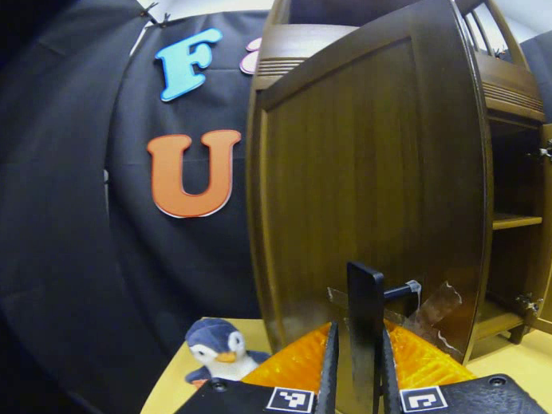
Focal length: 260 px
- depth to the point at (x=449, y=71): 3.6 in
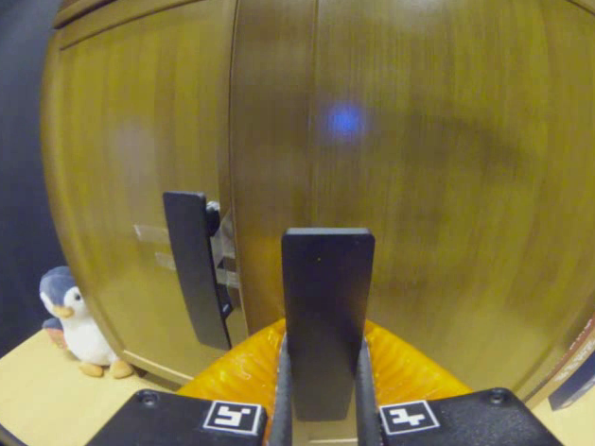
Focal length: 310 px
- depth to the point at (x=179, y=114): 7.7 in
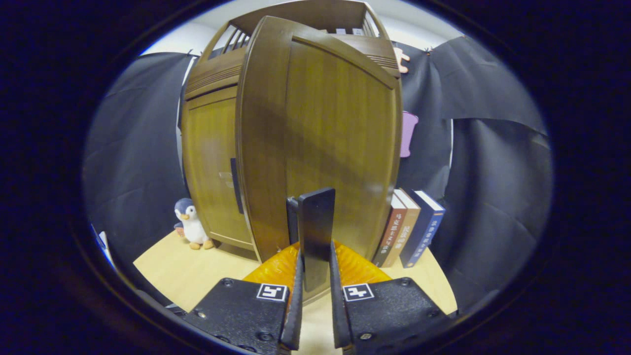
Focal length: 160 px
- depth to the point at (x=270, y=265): 3.6 in
